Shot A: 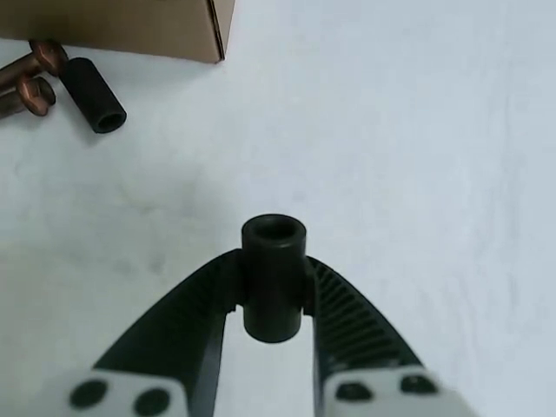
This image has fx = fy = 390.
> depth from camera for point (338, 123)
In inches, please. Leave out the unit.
8.2
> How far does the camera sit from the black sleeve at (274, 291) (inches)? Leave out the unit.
4.9
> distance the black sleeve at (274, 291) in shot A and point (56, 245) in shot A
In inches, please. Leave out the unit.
5.1
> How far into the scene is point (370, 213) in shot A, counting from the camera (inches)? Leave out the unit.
7.9
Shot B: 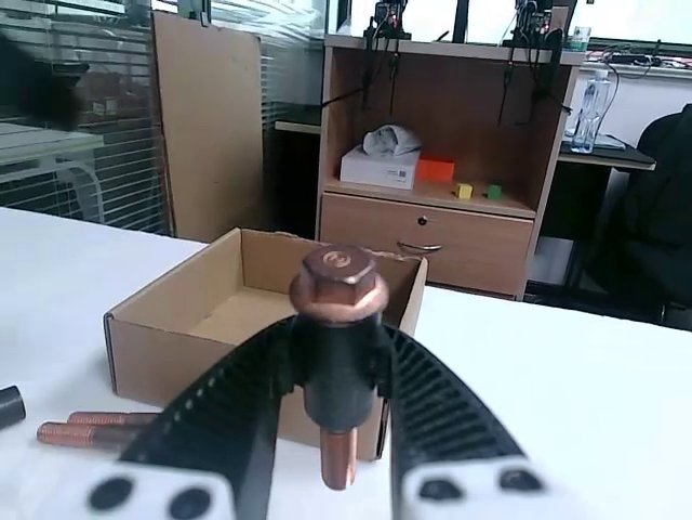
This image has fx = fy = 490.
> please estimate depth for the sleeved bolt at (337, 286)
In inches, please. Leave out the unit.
4.3
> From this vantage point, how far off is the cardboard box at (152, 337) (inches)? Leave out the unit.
10.1
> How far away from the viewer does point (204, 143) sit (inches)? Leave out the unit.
52.1
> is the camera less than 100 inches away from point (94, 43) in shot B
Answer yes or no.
Yes.
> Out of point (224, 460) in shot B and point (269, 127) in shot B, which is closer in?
point (224, 460) in shot B
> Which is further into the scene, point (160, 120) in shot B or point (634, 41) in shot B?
point (634, 41) in shot B
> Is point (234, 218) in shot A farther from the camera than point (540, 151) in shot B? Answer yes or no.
No.
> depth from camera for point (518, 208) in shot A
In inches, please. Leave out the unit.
7.9
